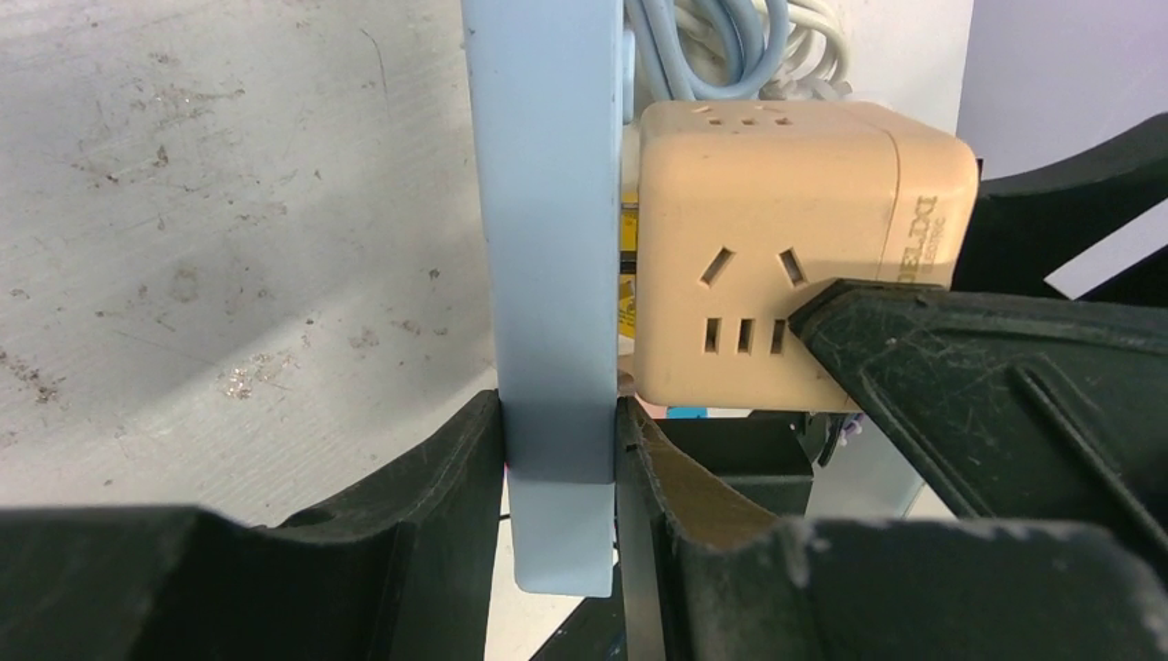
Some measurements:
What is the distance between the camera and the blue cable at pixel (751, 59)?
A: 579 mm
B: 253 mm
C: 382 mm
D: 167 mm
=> B
